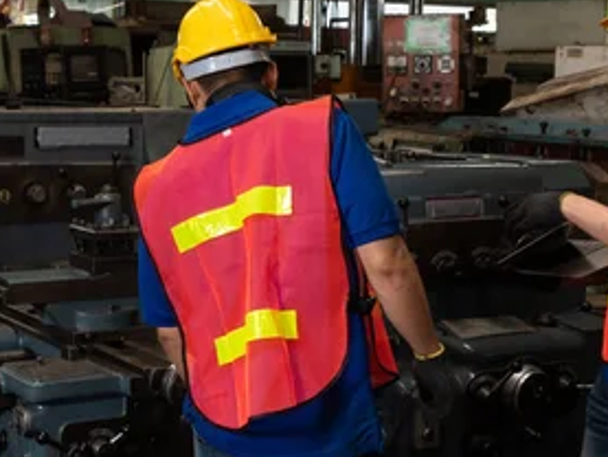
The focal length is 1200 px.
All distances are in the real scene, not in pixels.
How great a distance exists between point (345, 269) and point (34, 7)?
581 centimetres

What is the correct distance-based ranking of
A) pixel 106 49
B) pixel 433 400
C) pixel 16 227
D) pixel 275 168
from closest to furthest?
pixel 275 168, pixel 433 400, pixel 16 227, pixel 106 49

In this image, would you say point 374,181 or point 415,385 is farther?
point 415,385

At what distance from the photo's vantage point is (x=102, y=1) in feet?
28.6

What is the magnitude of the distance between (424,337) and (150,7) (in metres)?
5.82

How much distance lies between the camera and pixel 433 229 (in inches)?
78.3

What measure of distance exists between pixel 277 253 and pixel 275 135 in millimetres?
127

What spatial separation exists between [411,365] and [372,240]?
645 mm

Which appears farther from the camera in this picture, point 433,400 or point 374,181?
point 433,400

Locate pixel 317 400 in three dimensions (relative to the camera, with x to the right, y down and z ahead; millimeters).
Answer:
(14, 186, 1305)

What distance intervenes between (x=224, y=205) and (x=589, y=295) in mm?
1816

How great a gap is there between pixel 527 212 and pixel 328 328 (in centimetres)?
78

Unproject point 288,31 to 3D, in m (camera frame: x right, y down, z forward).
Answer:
(-0.10, -1.25, 7.74)

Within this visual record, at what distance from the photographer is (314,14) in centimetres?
683

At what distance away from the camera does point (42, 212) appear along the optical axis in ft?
9.12

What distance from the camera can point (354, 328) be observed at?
4.45ft

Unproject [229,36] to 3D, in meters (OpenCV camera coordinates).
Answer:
(-0.08, -0.22, 1.36)

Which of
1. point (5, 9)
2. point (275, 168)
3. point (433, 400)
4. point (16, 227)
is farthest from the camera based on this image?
point (5, 9)

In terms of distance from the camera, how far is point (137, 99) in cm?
486

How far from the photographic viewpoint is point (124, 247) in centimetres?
205

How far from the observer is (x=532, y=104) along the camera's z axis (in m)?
5.14

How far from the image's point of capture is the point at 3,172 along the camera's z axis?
2.72 meters

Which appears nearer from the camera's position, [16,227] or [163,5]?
[16,227]
